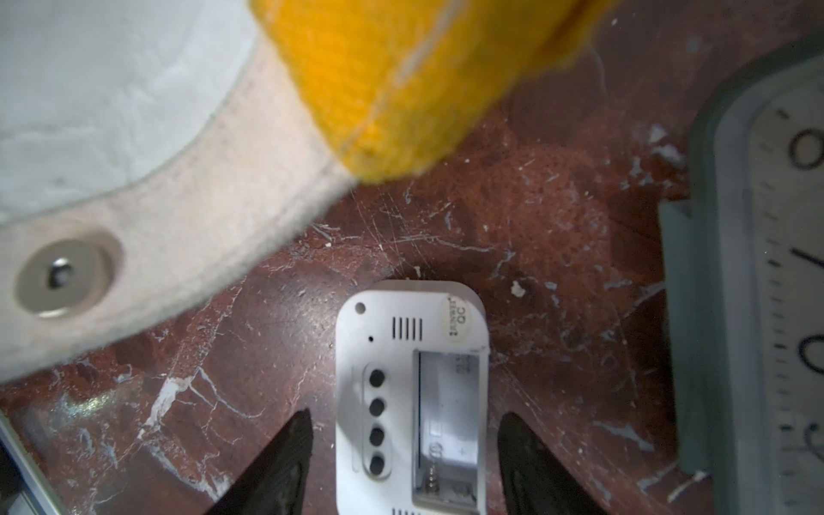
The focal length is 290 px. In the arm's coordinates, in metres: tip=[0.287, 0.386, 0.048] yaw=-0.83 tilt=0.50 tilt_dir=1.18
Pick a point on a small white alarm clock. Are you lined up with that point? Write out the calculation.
Small white alarm clock: at (410, 401)
Going straight down, the gripper lands at: (408, 413)
Error right in the picture: about 0.001 m
Error up in the picture: about 0.004 m
Picture right, in the arm's axes = (cos(yaw), sin(yaw)) = (cos(-0.83), sin(-0.83)) = (0.675, -0.738)
Picture up, in the arm's axes = (-sin(yaw), cos(yaw)) = (0.738, 0.675)
Move = error right * picture right + error up * picture up = 0.001 * (0.675, -0.738) + 0.004 * (0.738, 0.675) = (0.004, 0.002) m
Target = tip + move = (0.287, 0.386) + (0.004, 0.002) = (0.291, 0.388) m
Distance to move = sqrt(0.004^2 + 0.002^2) = 0.004 m
Lined up (within 0.02 m)? 0.004 < 0.02, so yes
